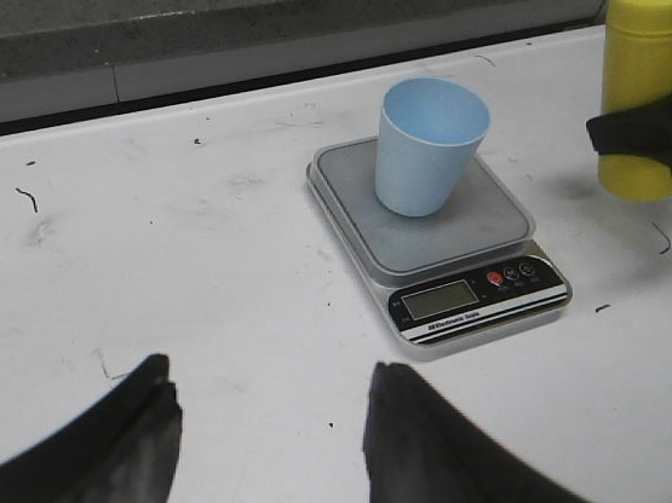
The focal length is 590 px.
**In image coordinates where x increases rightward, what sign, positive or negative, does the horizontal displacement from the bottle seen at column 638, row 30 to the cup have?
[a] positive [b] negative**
[b]

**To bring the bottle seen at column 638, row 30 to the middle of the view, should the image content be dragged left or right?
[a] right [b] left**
[b]

